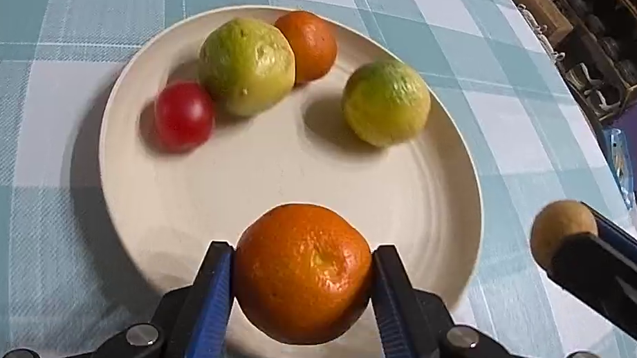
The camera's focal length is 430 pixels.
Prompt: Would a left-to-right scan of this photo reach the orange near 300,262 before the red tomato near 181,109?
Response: no

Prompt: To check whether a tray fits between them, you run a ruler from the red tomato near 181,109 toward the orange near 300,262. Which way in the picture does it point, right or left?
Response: right

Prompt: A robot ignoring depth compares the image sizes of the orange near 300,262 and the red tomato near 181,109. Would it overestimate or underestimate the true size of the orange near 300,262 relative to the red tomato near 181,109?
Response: overestimate

